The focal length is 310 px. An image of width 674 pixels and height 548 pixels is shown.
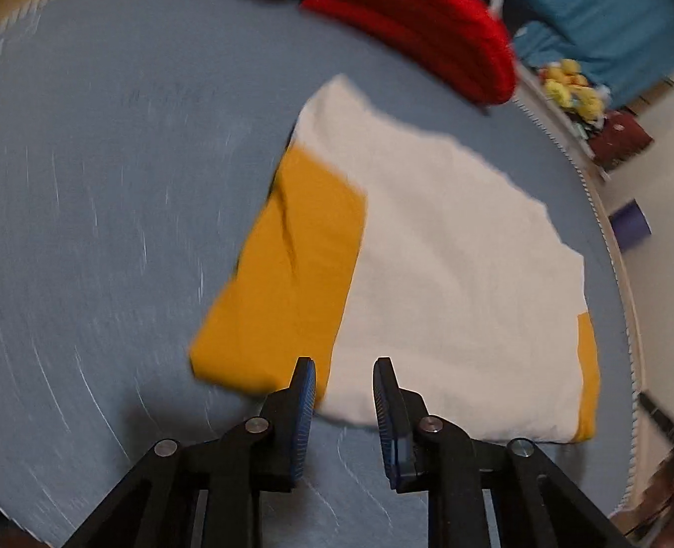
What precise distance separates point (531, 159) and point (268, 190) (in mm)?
819

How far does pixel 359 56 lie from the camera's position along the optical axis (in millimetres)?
496

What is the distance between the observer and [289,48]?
1.317ft

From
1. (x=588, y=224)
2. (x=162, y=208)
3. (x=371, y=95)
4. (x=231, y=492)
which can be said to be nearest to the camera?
(x=231, y=492)

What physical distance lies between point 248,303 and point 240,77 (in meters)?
0.302

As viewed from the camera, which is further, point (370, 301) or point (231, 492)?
point (370, 301)

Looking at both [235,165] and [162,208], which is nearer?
[162,208]

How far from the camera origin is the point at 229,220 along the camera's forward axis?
0.770ft

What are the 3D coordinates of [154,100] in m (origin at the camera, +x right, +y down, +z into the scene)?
(-0.196, -0.187, 0.247)

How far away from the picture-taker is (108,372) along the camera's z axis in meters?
0.151

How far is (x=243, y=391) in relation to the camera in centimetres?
19.0

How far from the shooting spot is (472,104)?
0.672 meters

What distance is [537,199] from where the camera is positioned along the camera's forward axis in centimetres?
59.8

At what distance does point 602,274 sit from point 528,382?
0.779 meters

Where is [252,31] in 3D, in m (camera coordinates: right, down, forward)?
(-0.145, -0.412, 0.384)

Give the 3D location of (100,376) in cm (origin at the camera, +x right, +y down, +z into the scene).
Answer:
(-15.4, 6.4, 14.7)

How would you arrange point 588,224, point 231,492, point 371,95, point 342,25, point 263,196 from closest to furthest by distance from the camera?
point 231,492, point 263,196, point 371,95, point 342,25, point 588,224

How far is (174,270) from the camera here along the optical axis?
200 mm

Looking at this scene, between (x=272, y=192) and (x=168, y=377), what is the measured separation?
0.162 m

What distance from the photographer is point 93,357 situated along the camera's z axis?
14.9cm

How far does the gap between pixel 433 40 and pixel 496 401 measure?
73.4 centimetres

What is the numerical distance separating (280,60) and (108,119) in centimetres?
26.9

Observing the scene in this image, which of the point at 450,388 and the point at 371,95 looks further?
the point at 371,95
